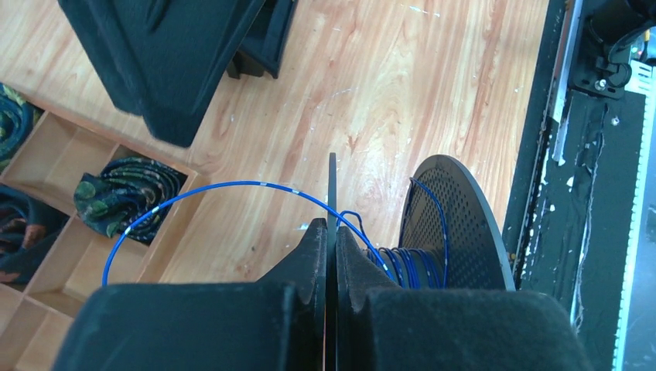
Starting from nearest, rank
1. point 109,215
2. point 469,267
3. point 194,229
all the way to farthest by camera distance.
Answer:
point 469,267 → point 109,215 → point 194,229

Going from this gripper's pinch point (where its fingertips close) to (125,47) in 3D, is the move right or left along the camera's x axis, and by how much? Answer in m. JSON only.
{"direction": "left", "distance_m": 0.057}

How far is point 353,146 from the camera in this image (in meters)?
0.409

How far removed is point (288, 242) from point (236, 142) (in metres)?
0.136

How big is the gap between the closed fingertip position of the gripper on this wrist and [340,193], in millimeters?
247

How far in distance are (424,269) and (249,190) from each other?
0.861ft

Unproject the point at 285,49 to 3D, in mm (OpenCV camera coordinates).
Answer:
(-62, -180, 431)

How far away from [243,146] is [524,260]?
1.186 feet

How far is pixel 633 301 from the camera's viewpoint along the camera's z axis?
1.266 ft

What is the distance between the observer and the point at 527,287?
1.265 feet

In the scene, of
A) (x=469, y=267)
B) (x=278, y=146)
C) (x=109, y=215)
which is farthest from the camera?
(x=278, y=146)

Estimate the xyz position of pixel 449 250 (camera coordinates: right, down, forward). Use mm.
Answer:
(57, 30, 166)

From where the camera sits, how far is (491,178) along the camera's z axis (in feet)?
1.347

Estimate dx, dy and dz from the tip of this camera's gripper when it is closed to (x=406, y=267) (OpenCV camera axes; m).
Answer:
(0.039, 0.023, 0.028)

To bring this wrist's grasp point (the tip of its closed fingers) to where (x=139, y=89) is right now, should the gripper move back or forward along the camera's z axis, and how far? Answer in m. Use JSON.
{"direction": "back", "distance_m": 0.053}

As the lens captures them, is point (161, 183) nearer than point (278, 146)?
Yes

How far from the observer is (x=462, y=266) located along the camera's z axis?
150 mm

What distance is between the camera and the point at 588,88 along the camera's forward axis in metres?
0.436

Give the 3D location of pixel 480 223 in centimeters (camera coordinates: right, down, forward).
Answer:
(6.0, 1.4, 13.6)

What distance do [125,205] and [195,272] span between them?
10.1 cm

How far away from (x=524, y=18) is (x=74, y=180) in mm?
613

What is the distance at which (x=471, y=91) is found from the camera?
17.07 inches

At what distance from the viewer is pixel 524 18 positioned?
0.461 m

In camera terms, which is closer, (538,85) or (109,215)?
(109,215)

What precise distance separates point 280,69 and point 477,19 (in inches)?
11.06

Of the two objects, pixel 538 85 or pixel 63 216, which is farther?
pixel 538 85

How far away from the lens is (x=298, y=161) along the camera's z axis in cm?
40.1
